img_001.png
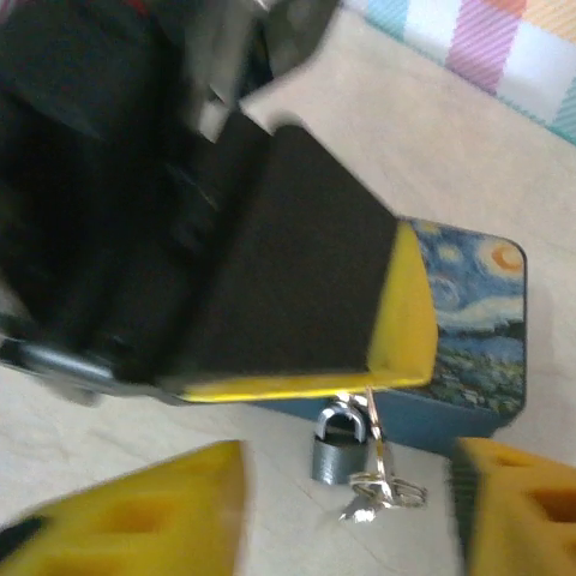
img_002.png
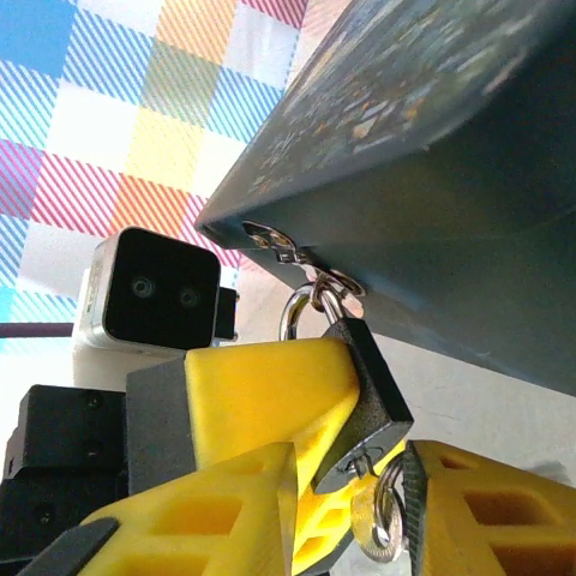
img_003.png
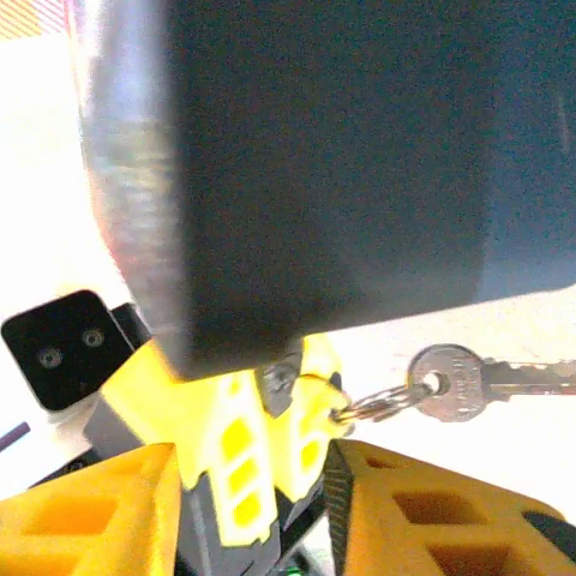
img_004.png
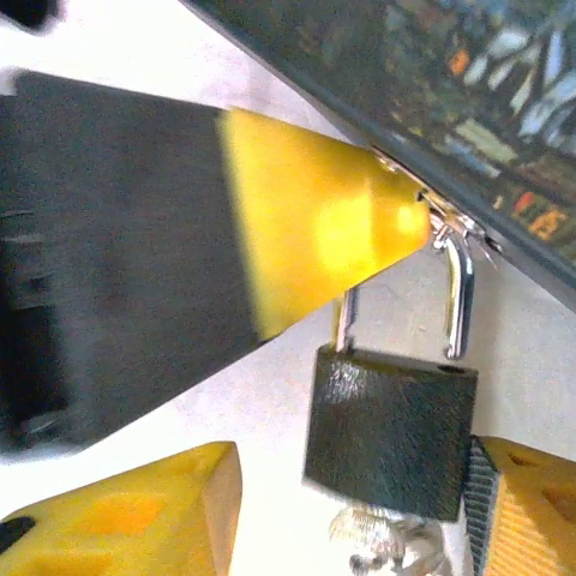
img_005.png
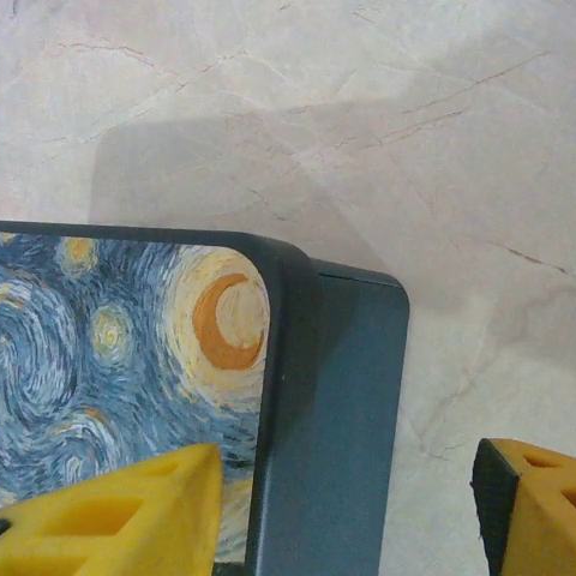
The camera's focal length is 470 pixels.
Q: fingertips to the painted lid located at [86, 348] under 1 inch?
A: No.
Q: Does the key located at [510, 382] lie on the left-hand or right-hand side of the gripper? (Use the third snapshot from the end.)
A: Right.
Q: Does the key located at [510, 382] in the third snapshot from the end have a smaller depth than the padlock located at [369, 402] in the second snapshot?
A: No.
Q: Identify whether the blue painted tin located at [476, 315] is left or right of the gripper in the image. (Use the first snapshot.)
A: Right.
